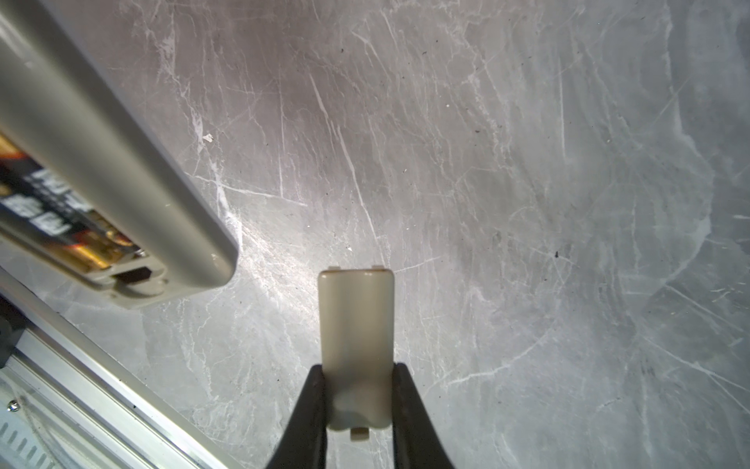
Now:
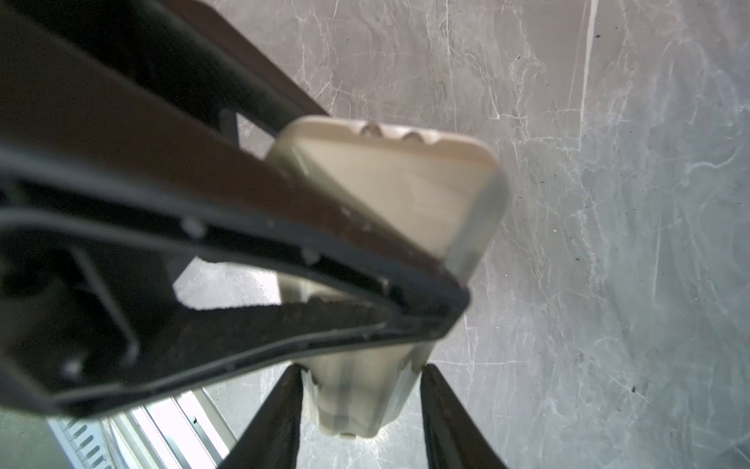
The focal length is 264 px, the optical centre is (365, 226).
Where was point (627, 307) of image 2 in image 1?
[537, 170]
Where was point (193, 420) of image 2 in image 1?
[130, 403]
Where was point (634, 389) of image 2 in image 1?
[557, 254]
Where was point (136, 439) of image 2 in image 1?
[78, 436]
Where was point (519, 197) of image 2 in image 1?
[402, 77]
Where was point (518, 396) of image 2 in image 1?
[442, 293]
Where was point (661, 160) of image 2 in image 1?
out of view
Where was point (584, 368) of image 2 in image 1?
[504, 246]
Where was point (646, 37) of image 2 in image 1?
out of view
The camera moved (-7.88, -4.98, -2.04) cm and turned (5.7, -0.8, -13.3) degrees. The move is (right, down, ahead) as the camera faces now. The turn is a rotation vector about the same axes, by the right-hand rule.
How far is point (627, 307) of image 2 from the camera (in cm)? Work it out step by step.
Match in image 1: (537, 170)
Lens distortion: small
Corrected for the turn = (537, 170) rotated by (-5.7, 0.8, 13.3) degrees = (546, 238)
Parallax in x = 546 - 627 = -81 px
Pixels from centre = 546 - 365 = 181 px
Depth = (focal length · move right - pixels from centre · move ahead) / parallax = (264 · (-7.88) - 181 · (-2.04)) / (-81) = (-2080.32 - (-369.24)) / (-81) = -1711.08 / (-81) = 21.1 cm
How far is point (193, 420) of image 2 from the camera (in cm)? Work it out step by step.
Match in image 1: (130, 403)
Lens distortion: small, but non-square pixels can throw off triangulation
Depth by eye ≈ 24.5 cm
